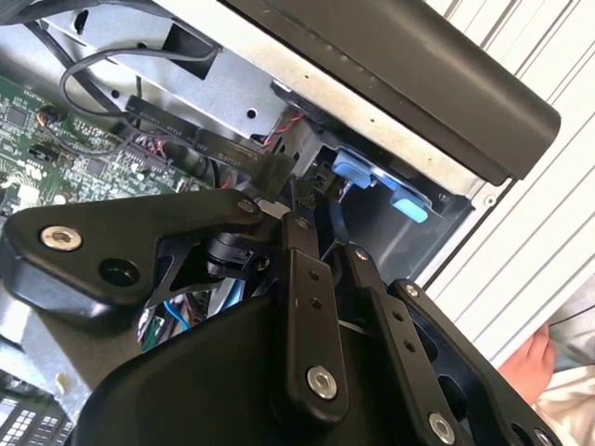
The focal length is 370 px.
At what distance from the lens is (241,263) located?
10.9 centimetres

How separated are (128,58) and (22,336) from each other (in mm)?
154

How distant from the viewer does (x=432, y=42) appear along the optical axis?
12.4 centimetres

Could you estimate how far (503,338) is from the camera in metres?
0.41

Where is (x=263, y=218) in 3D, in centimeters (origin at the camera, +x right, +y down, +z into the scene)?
(-1.1, -0.1, 11.8)

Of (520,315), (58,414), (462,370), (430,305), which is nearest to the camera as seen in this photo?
(462,370)

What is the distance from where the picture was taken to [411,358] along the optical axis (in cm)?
7.9

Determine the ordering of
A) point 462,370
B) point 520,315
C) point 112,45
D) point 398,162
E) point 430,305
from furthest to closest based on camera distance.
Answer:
point 520,315 → point 112,45 → point 398,162 → point 430,305 → point 462,370

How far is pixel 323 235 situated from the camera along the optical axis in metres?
0.14

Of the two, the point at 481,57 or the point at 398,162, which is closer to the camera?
the point at 481,57

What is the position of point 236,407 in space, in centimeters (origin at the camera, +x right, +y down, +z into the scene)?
(-1.0, 3.1, 6.1)

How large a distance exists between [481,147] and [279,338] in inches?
4.33

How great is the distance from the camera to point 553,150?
32.6cm

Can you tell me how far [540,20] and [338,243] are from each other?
0.29 metres

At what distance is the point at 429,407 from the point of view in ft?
0.22

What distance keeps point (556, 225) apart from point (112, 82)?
412mm

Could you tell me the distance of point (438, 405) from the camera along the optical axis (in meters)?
0.07

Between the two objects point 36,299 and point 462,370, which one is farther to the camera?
point 462,370

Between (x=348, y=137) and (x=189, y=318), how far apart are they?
158mm

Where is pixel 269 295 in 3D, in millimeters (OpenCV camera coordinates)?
(-7, 18, 91)

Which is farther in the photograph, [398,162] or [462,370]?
[398,162]

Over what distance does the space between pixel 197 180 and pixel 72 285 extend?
23.2 centimetres

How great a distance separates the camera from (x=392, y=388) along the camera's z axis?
0.239 ft
